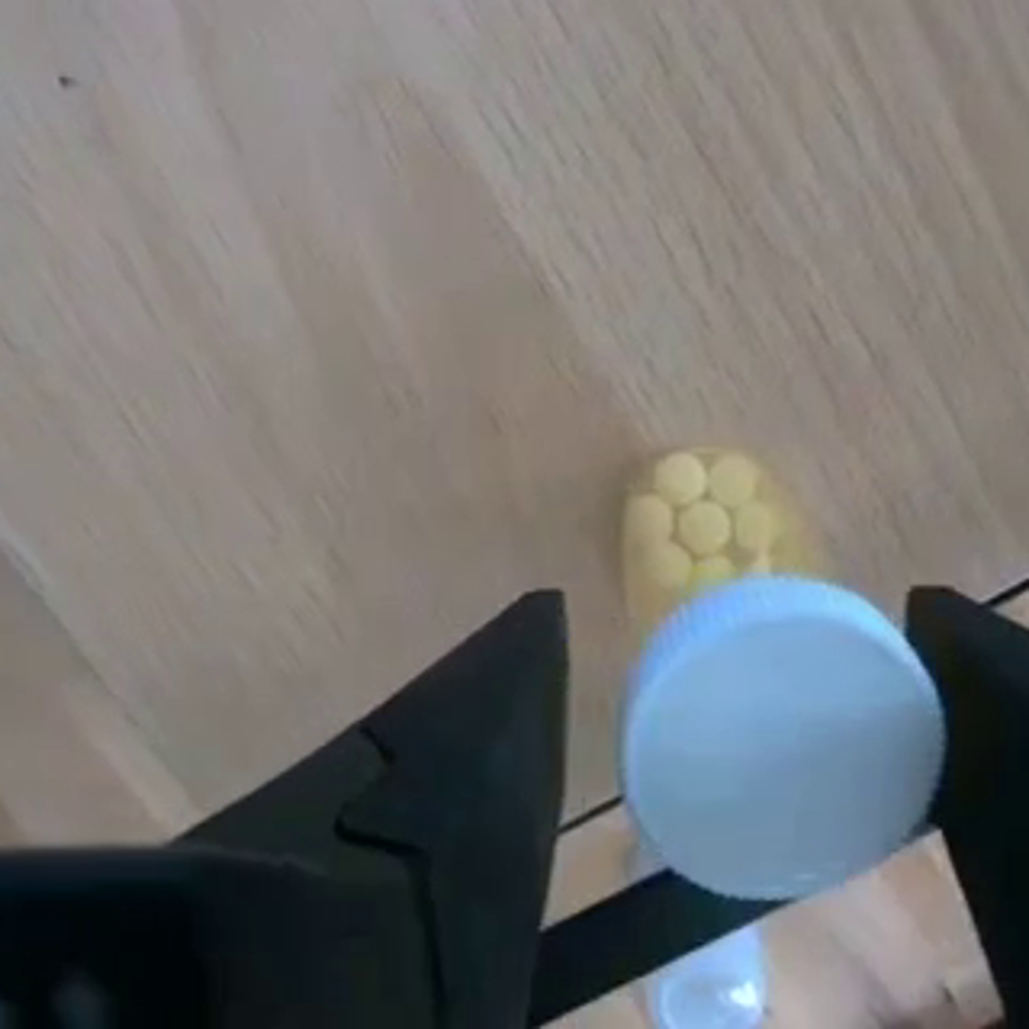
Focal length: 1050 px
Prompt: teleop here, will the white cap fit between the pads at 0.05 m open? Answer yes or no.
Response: yes

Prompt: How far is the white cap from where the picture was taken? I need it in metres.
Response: 0.083 m from the camera.

